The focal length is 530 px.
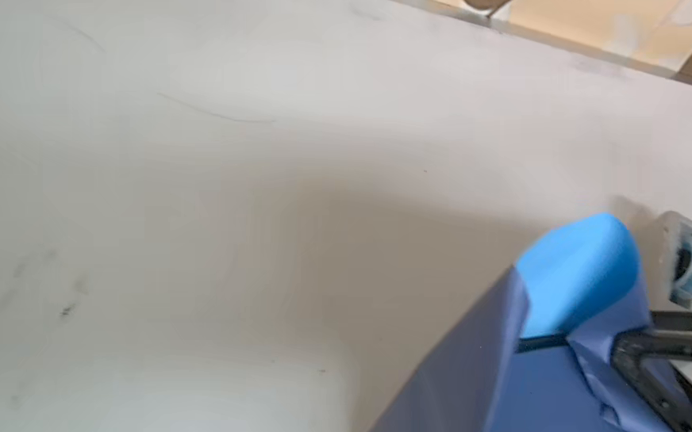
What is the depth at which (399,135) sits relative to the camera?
0.424m

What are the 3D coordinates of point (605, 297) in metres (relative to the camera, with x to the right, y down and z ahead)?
(0.108, 0.032, 0.201)

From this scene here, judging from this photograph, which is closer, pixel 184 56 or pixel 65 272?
pixel 65 272

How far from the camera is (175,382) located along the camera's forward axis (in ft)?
1.013

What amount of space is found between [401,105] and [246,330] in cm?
20.9

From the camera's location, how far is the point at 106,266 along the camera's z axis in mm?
332

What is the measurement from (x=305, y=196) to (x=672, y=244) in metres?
0.284

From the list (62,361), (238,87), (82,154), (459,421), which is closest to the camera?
(459,421)

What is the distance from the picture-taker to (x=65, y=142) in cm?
36.2

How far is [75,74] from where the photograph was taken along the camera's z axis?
386 mm

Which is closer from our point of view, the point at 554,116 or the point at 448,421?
the point at 448,421

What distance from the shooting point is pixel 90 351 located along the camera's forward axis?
12.19 inches

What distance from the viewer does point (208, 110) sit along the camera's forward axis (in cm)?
39.5

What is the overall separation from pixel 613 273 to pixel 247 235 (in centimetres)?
23.1

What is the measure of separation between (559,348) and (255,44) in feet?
1.034

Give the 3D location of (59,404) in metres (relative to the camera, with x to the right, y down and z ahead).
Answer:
(-0.129, 0.086, 0.295)

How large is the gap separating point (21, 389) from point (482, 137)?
0.332 metres

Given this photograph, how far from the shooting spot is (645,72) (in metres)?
0.557

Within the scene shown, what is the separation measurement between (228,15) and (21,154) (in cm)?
16.2

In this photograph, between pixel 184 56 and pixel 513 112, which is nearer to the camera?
pixel 184 56

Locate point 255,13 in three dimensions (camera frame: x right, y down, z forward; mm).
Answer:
(-59, -140, 446)

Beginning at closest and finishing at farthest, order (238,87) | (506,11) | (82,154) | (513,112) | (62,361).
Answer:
1. (62,361)
2. (82,154)
3. (238,87)
4. (513,112)
5. (506,11)

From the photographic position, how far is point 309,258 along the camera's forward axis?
0.358m
